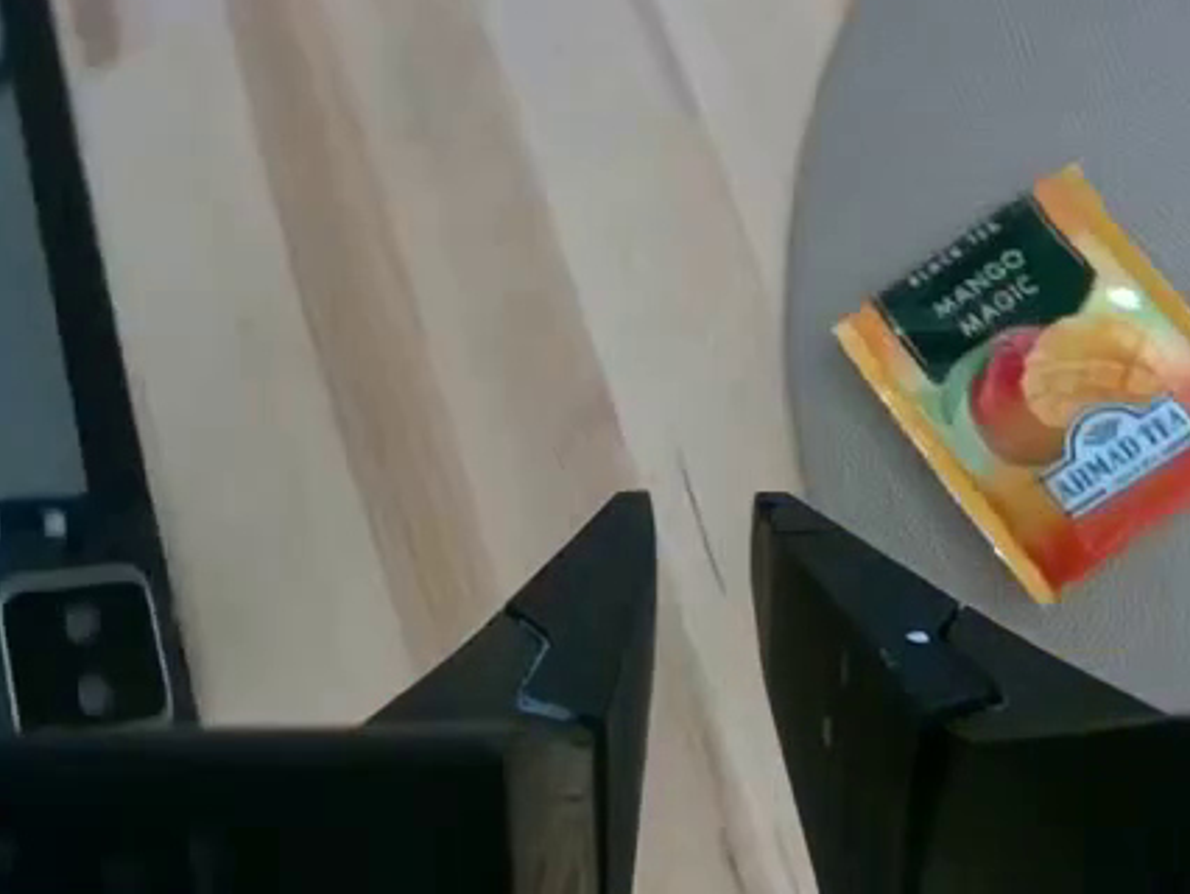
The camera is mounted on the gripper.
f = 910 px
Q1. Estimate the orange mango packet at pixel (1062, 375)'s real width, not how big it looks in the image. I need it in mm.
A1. around 64 millimetres

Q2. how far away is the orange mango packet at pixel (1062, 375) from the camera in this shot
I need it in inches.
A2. around 7.8 inches

